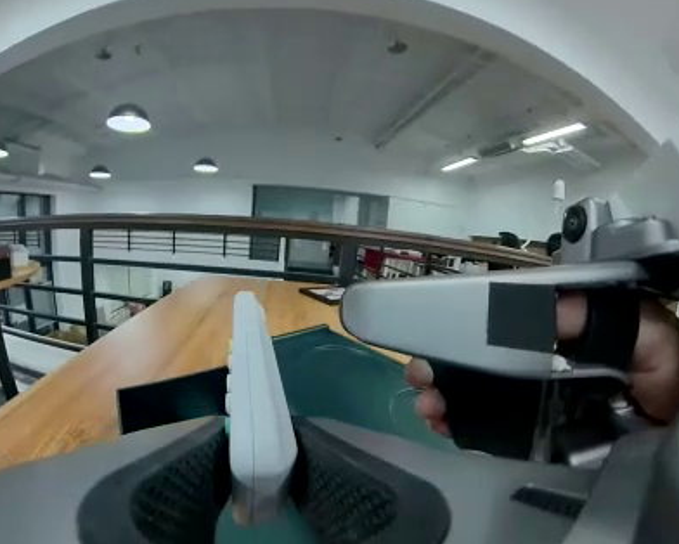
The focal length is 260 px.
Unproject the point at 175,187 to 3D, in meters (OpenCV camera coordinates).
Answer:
(-4.182, -2.349, 5.880)

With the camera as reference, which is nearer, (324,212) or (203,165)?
(203,165)

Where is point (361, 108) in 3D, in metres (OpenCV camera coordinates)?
(0.586, -3.343, 5.122)

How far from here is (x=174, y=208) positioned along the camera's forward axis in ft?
19.841

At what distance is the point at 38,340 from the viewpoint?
108.9 cm

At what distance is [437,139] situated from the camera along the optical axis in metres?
6.046

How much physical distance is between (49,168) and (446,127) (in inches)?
329.71

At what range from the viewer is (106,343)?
309 millimetres

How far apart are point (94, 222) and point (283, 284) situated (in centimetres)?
104.8

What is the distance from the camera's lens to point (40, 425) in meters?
0.128

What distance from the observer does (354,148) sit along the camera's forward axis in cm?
658.0

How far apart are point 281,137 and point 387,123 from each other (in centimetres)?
250.4

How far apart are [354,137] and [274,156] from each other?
2.066 m

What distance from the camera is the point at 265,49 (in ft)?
10.448

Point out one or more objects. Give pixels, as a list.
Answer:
- railing (224, 241)
- remote (252, 397)

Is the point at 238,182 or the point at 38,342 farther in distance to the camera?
the point at 238,182

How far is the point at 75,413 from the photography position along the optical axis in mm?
165

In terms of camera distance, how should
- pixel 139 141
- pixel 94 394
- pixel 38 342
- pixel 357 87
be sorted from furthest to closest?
pixel 139 141, pixel 357 87, pixel 38 342, pixel 94 394
